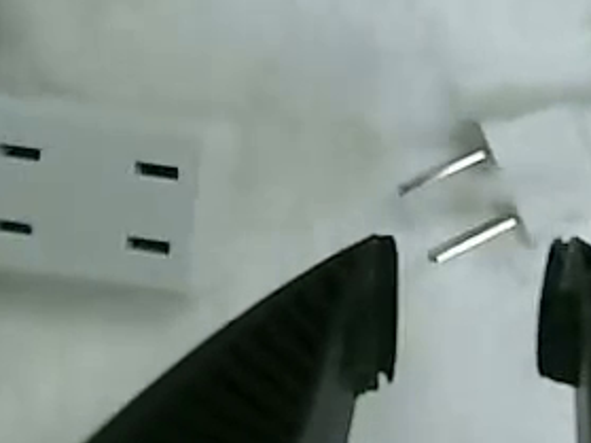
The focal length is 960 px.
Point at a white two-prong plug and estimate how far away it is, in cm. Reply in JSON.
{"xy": [556, 151], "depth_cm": 15.7}
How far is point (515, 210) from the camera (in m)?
0.165
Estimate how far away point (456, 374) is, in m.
0.167
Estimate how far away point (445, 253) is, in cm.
16.5
